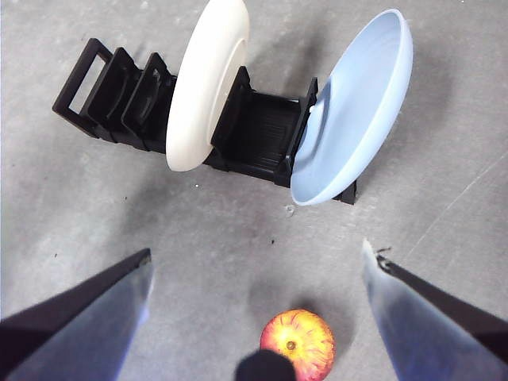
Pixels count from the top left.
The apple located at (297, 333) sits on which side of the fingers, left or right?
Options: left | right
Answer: right
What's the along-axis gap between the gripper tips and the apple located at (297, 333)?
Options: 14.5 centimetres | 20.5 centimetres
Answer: 14.5 centimetres
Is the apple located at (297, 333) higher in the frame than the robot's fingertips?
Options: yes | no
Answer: no
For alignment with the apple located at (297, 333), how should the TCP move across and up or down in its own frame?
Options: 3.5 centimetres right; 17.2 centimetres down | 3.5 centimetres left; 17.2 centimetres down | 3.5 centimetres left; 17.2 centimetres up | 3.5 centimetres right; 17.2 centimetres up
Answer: 3.5 centimetres right; 17.2 centimetres down
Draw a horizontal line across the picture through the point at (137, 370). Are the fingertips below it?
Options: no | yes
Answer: no
